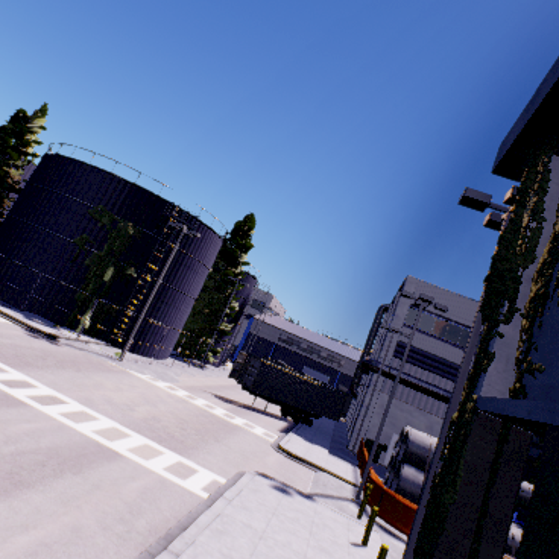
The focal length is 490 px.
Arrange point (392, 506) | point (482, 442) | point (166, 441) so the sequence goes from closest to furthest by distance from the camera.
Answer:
point (482, 442)
point (166, 441)
point (392, 506)

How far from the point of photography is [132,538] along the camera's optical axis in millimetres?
11576

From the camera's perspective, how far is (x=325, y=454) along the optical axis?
32.6m

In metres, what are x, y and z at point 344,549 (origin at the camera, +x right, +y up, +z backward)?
(1.98, -8.04, -16.25)

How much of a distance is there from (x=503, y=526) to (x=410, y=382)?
33.1m

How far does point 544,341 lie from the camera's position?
25.0 ft

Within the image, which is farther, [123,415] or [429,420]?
[429,420]

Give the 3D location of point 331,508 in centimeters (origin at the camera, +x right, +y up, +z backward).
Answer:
(204, -859, -2029)

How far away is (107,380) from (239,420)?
966 centimetres

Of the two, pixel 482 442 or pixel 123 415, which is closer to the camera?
pixel 482 442

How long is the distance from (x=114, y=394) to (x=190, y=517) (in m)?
11.9

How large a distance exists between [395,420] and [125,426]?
2692 centimetres

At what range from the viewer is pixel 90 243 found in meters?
38.2

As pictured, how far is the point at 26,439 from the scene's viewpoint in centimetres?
1423

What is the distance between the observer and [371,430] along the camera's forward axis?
4140cm

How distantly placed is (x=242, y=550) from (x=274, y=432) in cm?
2184

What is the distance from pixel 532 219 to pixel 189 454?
15.9 metres

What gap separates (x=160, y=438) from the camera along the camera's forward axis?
20.4 meters

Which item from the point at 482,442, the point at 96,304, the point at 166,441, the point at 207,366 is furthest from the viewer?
the point at 207,366

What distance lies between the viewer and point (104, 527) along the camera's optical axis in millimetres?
11456

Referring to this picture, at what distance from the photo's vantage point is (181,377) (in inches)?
1607

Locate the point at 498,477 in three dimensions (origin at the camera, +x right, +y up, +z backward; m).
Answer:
(3.48, -3.06, -8.22)

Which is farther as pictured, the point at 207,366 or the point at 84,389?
the point at 207,366
